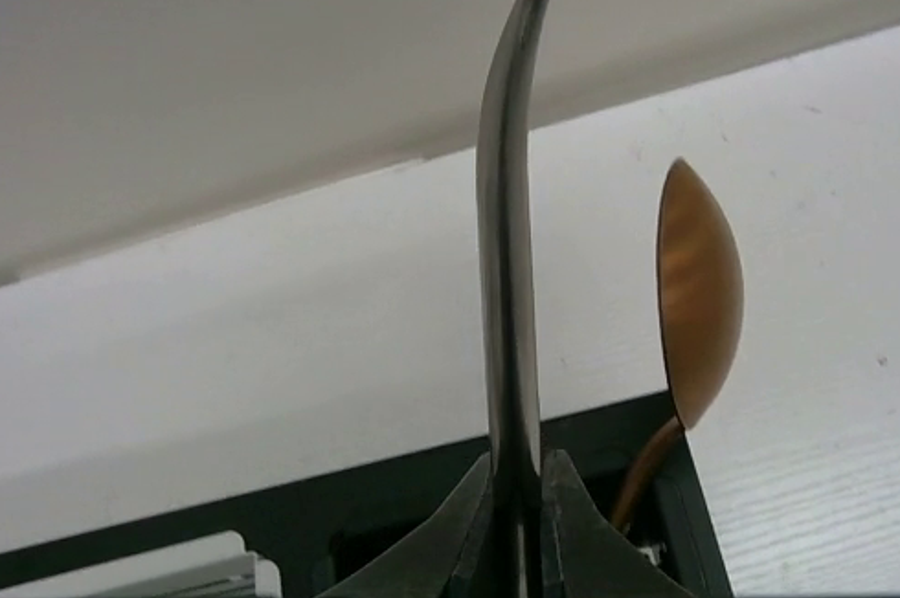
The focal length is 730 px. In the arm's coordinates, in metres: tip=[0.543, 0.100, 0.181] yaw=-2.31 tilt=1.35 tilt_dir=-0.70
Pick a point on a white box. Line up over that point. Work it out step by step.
White box: pixel (166, 575)
Where the gripper would land: (597, 594)
Error right in the picture ≈ -0.089 m
Error up in the picture ≈ -0.016 m, ignoring height (the point only appears above the landing spot because of the viewpoint)
Picture right, in the arm's axes = (cos(yaw), sin(yaw)) = (cos(-2.31), sin(-2.31)) = (-0.674, -0.739)
Picture up, in the arm's axes = (-sin(yaw), cos(yaw)) = (0.739, -0.674)
Move = error right × picture right + error up × picture up = -0.089 × (-0.674, -0.739) + (-0.016) × (0.739, -0.674) = (0.048, 0.077) m
Target = tip + move = (0.543, 0.100) + (0.048, 0.077) = (0.591, 0.177) m
Length of the move = √(0.048² + 0.077²) = 0.091 m
Lined up to begin with (within 0.02 m)? 0.091 ≥ 0.02, so no
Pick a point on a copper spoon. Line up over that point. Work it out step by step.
Copper spoon: pixel (700, 287)
Where the gripper would land: (597, 594)
Error right in the picture ≈ 0.036 m
Error up in the picture ≈ 0.020 m
Picture right, in the arm's axes = (cos(yaw), sin(yaw)) = (cos(-2.31), sin(-2.31)) = (-0.674, -0.739)
Picture up, in the arm's axes = (-sin(yaw), cos(yaw)) = (0.739, -0.674)
Move = error right × picture right + error up × picture up = 0.036 × (-0.674, -0.739) + 0.020 × (0.739, -0.674) = (-0.009, -0.040) m
Target = tip + move = (0.543, 0.100) + (-0.009, -0.040) = (0.534, 0.060) m
Length of the move = √((-0.009)² + (-0.040)²) = 0.041 m
Lined up to begin with (within 0.02 m)? 0.041 ≥ 0.02, so no
